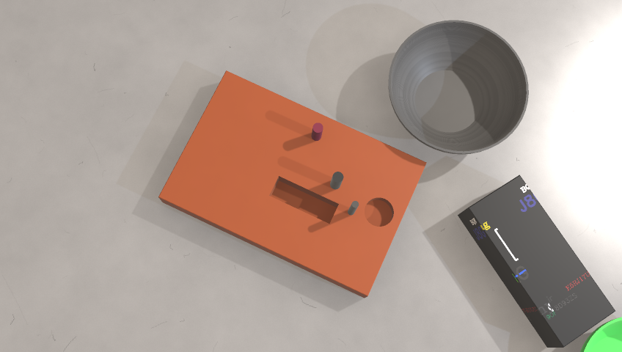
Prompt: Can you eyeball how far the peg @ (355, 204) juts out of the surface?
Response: approximately 3.4 cm

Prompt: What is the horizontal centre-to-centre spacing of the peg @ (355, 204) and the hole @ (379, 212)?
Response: approximately 2.5 cm

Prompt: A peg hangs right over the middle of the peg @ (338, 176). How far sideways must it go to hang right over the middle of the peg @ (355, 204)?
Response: approximately 2.8 cm

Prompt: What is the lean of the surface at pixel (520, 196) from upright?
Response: approximately 90 degrees

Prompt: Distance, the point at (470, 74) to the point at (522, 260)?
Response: approximately 18.6 cm

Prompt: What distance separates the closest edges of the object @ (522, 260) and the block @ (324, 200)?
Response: approximately 4.7 cm

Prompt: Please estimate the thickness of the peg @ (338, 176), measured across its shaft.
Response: approximately 0.9 cm

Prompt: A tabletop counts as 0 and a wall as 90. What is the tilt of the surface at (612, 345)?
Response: approximately 0 degrees

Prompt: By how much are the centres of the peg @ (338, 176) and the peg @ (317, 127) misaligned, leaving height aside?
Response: approximately 4.7 cm

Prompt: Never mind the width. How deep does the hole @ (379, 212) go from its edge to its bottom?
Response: approximately 1.0 cm

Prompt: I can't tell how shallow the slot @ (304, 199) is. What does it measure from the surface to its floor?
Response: approximately 1.8 cm

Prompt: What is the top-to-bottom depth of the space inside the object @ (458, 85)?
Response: approximately 4.1 cm

